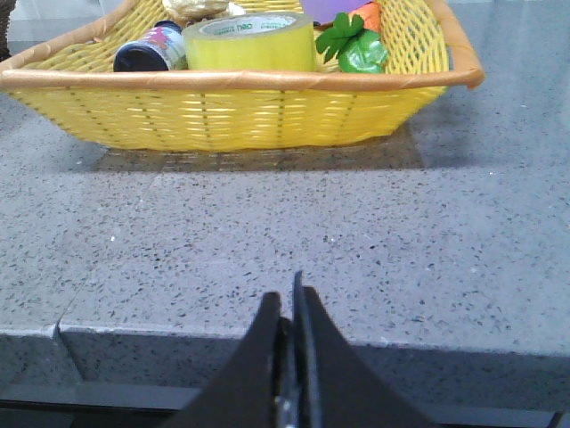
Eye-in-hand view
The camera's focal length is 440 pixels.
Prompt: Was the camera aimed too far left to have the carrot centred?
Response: yes

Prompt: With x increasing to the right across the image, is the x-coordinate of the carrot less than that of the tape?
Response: no

